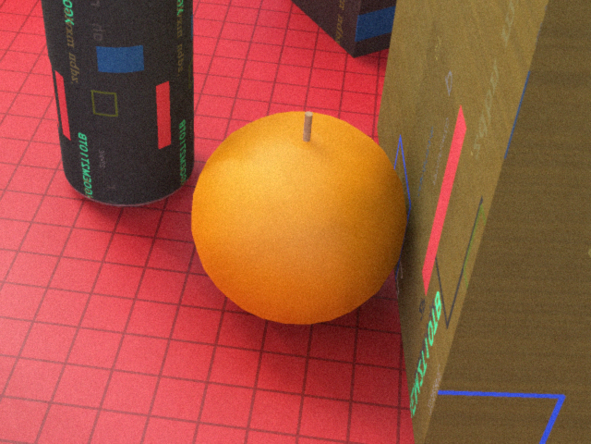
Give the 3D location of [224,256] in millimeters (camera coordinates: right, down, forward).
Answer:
(-23, 11, 299)

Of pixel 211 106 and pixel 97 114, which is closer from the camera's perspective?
pixel 97 114

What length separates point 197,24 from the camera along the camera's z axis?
18.65 inches

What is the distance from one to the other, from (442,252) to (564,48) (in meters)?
0.092

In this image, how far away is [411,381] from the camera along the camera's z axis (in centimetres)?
30.9

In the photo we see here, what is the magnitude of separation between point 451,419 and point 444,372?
0.023m

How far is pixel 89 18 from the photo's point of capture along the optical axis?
1.015ft

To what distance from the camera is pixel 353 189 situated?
0.961 feet

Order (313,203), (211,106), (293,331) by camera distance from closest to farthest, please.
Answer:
(313,203)
(293,331)
(211,106)

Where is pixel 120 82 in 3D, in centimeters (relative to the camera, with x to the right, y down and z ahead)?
(-6.1, -4.8, 32.6)

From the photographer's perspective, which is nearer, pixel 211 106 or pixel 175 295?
pixel 175 295

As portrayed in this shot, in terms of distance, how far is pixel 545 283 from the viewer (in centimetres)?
23.7

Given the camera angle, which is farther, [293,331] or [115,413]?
[293,331]

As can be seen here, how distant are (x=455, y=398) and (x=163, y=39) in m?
0.155

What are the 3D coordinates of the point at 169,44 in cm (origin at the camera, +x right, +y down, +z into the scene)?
(-4.4, -6.2, 32.6)

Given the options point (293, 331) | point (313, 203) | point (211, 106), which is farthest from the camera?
point (211, 106)

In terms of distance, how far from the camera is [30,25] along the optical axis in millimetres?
463

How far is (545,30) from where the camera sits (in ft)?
0.611

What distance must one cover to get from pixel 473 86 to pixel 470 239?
0.039m

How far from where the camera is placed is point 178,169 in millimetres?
368

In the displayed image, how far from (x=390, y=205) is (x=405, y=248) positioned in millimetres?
33

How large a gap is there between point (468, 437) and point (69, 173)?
0.185 m

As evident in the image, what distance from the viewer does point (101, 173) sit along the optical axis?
35.5 cm
